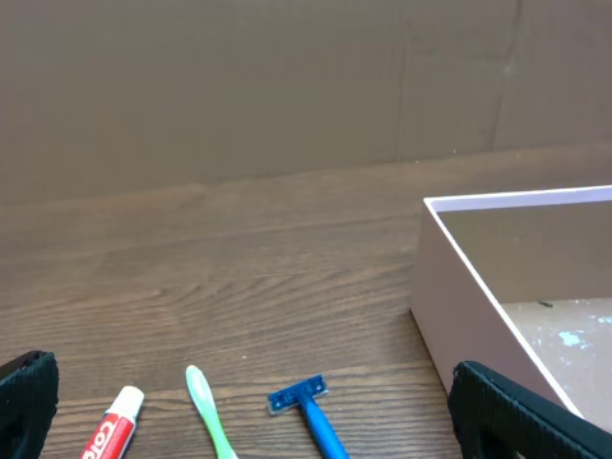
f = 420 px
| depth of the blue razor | 0.274 meters. |
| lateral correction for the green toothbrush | Left by 0.040 meters. |
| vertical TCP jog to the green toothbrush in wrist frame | Down by 0.154 meters. |
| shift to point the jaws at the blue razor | Right by 0.037 meters, down by 0.144 meters. |
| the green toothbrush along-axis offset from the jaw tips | 0.147 meters. |
